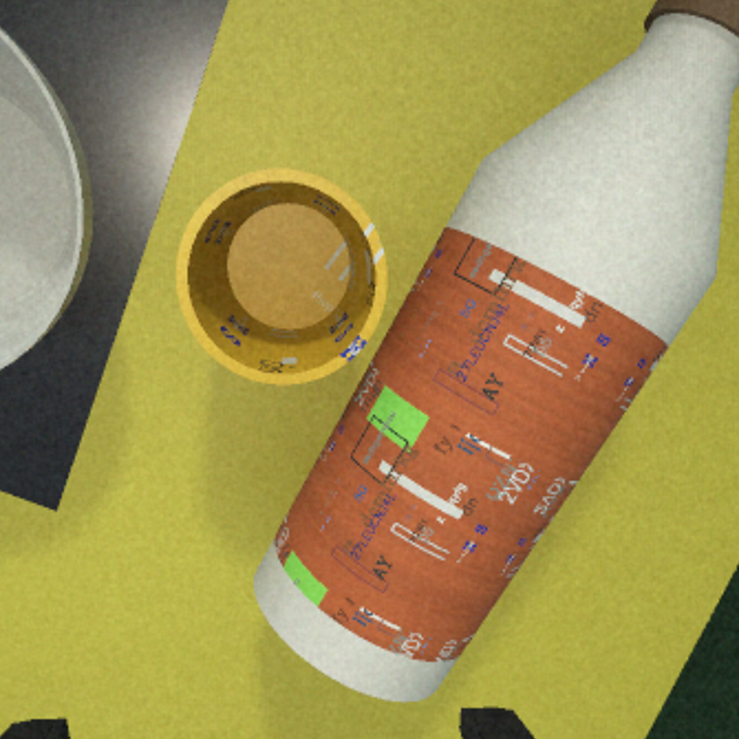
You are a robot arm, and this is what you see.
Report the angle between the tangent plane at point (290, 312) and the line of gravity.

around 90°

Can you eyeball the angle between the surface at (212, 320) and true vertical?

around 4°

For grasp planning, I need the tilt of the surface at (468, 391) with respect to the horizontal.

around 27°

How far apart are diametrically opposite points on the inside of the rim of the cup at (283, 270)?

around 5 cm

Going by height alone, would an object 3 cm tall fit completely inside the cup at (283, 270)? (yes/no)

yes

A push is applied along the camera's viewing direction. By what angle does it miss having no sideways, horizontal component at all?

around 13°

